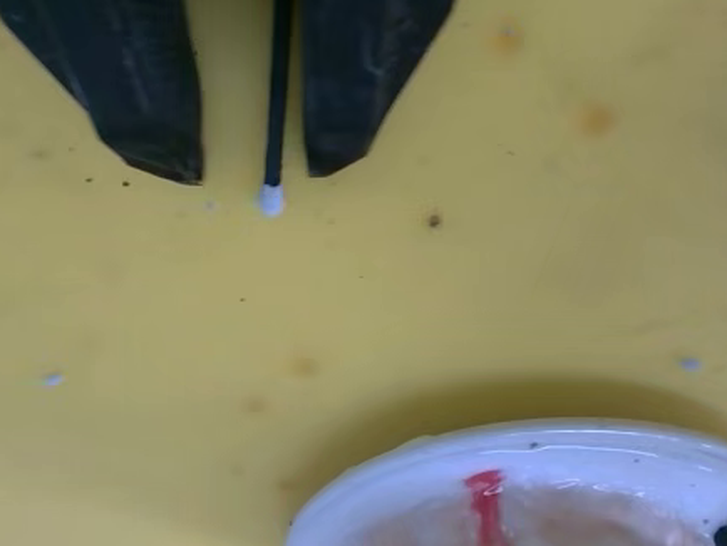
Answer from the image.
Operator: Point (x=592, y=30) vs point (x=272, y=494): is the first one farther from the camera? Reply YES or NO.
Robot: NO
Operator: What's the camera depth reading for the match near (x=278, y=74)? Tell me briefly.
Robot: Along the camera's viewing axis, the match near (x=278, y=74) is 9.3 centimeters out.
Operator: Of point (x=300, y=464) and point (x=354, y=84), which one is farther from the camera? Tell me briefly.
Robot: Comparing how far point (x=354, y=84) and point (x=300, y=464) are from the camera, the farther is point (x=300, y=464).
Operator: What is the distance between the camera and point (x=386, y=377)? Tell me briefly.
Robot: In camera coordinates, point (x=386, y=377) has a depth of 13.9 centimeters.
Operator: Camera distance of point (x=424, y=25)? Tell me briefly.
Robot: Along the camera's viewing axis, point (x=424, y=25) is 7.3 centimeters out.
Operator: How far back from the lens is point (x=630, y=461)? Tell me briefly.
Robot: In camera coordinates, point (x=630, y=461) has a depth of 13.7 centimeters.
